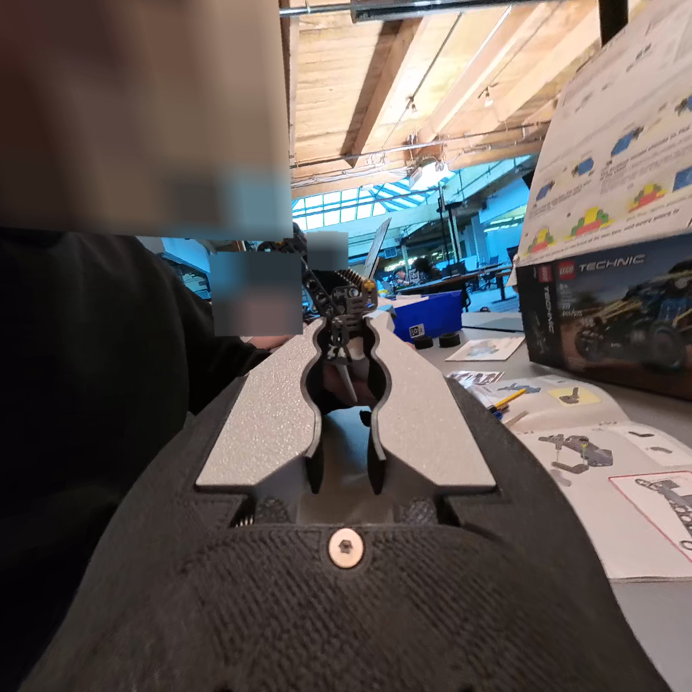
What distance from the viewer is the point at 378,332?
0.118m

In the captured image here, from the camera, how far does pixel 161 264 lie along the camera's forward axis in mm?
399

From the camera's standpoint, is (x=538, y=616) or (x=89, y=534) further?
(x=89, y=534)

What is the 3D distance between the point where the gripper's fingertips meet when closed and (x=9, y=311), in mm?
257

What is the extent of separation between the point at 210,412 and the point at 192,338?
38.4 centimetres

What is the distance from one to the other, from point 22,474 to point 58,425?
37 mm

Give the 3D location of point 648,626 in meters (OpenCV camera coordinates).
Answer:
(0.122, 0.114, 0.117)

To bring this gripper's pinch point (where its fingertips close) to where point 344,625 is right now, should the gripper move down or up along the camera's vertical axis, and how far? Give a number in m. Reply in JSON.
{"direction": "down", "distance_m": 0.054}

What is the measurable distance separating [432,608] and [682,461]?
0.252 meters

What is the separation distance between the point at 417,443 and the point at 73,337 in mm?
309

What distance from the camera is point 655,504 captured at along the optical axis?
16.6cm

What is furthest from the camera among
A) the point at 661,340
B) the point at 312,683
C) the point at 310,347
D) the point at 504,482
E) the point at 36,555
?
the point at 661,340

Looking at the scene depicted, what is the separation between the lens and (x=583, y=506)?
0.175m

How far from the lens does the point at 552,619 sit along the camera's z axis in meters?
0.042

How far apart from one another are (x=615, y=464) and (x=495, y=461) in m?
0.204

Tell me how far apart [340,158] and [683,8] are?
16.851 feet

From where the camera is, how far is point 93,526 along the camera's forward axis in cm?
22.7

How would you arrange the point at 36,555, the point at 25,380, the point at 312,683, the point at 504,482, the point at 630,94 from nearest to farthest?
the point at 312,683 < the point at 504,482 < the point at 36,555 < the point at 25,380 < the point at 630,94

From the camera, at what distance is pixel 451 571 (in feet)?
0.154

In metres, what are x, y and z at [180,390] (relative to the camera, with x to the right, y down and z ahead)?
(-0.199, 0.053, 0.349)

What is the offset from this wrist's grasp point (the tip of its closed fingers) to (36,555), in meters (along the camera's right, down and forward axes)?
(-0.206, 0.154, 0.041)

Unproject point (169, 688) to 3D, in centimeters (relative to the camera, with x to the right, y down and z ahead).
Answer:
(-2.2, 4.3, 3.6)

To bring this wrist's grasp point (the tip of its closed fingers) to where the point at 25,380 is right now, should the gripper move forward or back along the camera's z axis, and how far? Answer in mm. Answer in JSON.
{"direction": "forward", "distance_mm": 61}

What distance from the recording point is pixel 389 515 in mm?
207

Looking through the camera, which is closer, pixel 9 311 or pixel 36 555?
pixel 36 555

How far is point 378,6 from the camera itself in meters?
2.259
